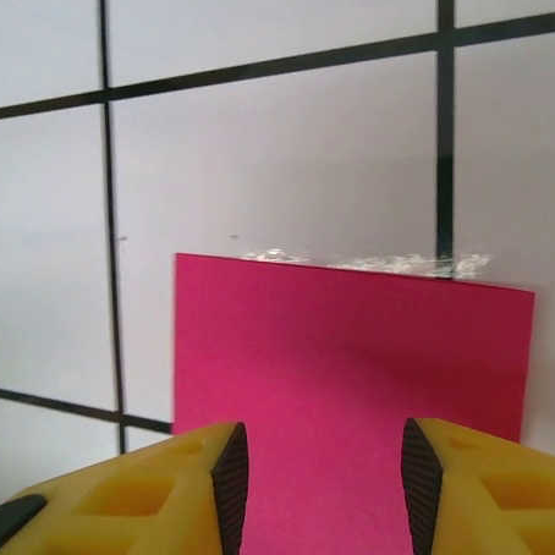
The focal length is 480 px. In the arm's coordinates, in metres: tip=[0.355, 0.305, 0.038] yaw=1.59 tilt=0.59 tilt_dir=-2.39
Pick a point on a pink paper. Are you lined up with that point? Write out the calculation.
Pink paper: pixel (319, 356)
Where the gripper would land: (370, 403)
Error right in the image ≈ -0.014 m
Error up in the image ≈ 0.010 m
Image right, in the arm's axes = (cos(yaw), sin(yaw)) = (cos(1.59), sin(1.59)) = (-0.019, 1.000)
Image up, in the arm's axes = (-sin(yaw), cos(yaw)) = (-1.000, -0.019)
Move = error right · image right + error up · image up = -0.014 · (-0.019, 1.000) + 0.010 · (-1.000, -0.019) = (-0.010, -0.014) m
Target = tip + move = (0.355, 0.305) + (-0.010, -0.014) = (0.345, 0.291) m
Length of the move = √((-0.010)² + (-0.014)²) = 0.017 m
Lined up (within 0.02 m)? 0.017 < 0.02, so yes
